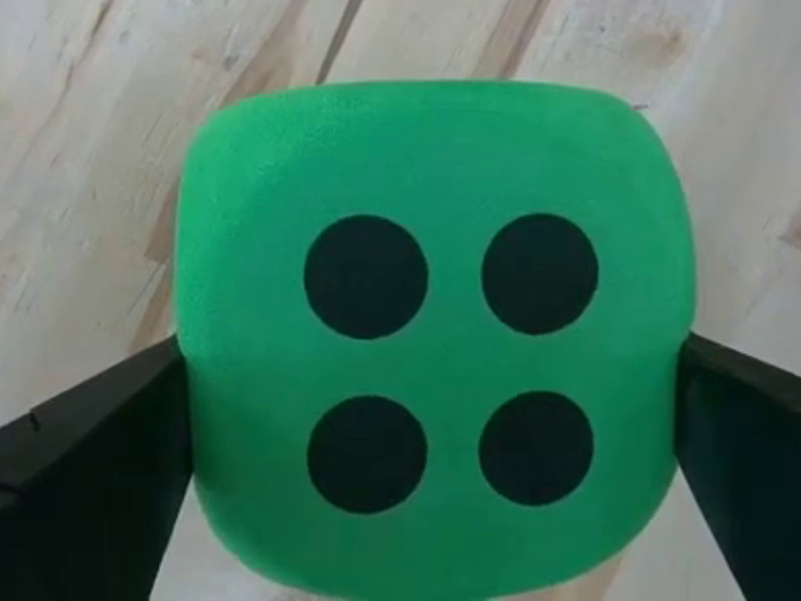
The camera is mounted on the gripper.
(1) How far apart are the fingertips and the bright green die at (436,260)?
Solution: Estimated at 1.0 in.
